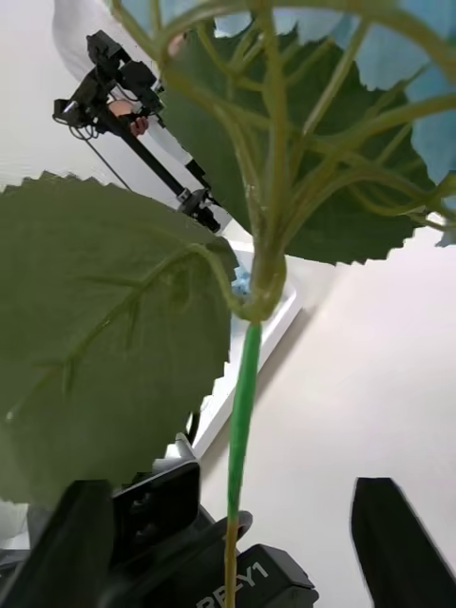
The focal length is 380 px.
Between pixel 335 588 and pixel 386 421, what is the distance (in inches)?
6.29

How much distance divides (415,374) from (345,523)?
16.5 cm

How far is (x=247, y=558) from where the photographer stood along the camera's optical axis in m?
0.149

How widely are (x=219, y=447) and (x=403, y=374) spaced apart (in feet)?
0.898

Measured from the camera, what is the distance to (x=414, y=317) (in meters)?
0.427

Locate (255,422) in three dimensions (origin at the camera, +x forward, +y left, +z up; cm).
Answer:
(51.5, -4.4, -16.1)

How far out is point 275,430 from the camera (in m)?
0.482

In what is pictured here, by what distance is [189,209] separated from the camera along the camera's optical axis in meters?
1.036

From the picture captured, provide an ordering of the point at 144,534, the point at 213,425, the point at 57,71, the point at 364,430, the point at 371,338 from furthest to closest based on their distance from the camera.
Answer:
the point at 57,71
the point at 213,425
the point at 371,338
the point at 364,430
the point at 144,534

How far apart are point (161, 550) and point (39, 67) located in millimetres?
1489

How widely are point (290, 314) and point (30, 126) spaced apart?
124.1 centimetres

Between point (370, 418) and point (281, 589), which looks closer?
point (281, 589)

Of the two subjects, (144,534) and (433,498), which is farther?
(433,498)

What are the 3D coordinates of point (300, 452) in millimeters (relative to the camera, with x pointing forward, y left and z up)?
(436, -91, -173)

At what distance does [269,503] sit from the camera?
42.8 centimetres

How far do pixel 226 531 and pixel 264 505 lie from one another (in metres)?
0.327

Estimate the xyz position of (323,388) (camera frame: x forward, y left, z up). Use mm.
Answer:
(465, -125, -103)

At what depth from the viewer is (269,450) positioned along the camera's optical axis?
47.0cm

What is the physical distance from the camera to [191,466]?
0.119 m

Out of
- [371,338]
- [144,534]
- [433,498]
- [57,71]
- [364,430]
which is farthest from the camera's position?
[57,71]

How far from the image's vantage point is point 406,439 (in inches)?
14.20

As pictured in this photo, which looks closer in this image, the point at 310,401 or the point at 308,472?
the point at 308,472

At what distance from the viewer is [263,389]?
0.538m
